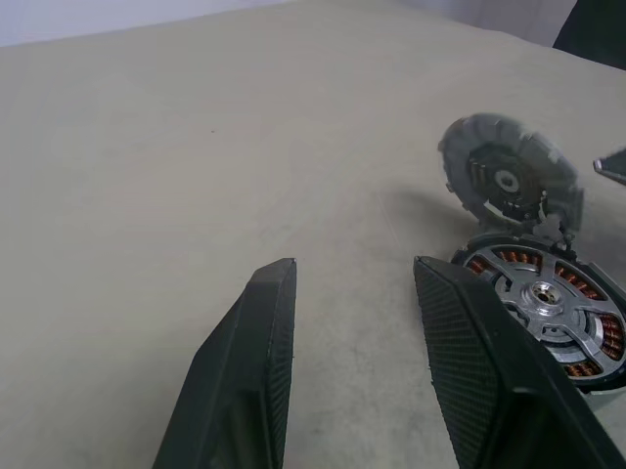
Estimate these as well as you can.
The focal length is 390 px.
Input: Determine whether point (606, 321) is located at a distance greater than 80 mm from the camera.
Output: Yes.
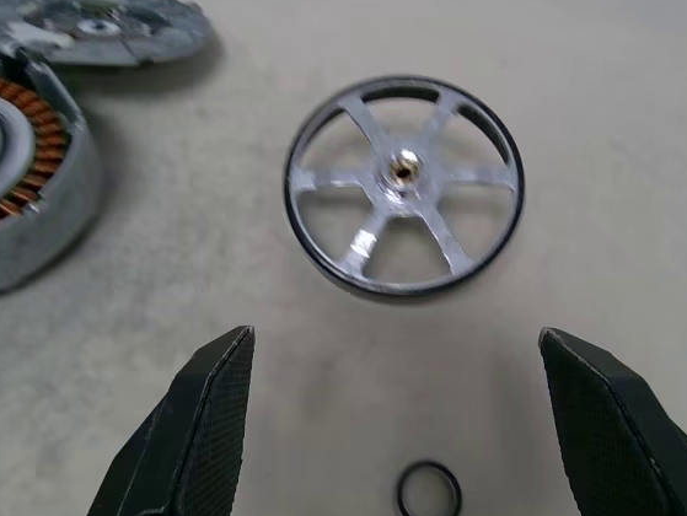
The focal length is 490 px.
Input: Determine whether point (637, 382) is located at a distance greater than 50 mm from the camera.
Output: Yes.
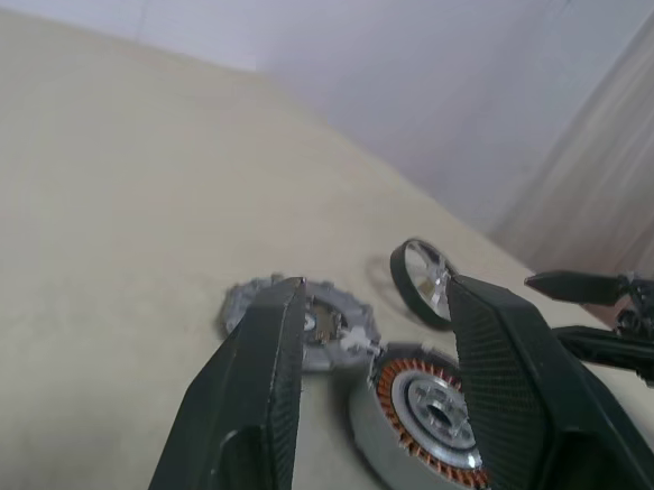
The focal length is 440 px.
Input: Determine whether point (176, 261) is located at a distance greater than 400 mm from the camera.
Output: No.
